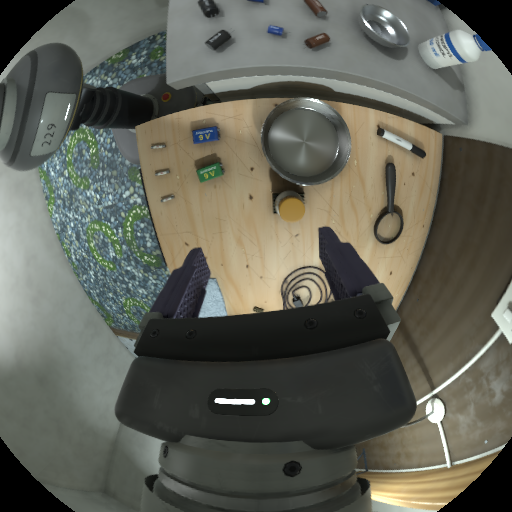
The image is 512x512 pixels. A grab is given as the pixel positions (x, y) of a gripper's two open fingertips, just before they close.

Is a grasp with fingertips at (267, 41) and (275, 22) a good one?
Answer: Yes

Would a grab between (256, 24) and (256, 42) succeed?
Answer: No

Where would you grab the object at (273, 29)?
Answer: [[272, 40], [278, 25]]

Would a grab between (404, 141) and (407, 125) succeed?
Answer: No

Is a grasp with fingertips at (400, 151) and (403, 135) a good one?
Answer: Yes

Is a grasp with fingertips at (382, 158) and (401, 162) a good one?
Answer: No

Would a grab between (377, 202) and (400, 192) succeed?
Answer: Yes

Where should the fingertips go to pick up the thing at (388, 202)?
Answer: [[381, 203], [398, 206]]

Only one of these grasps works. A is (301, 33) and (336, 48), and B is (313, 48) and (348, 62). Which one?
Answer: A

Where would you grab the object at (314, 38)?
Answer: [[308, 33], [324, 51]]

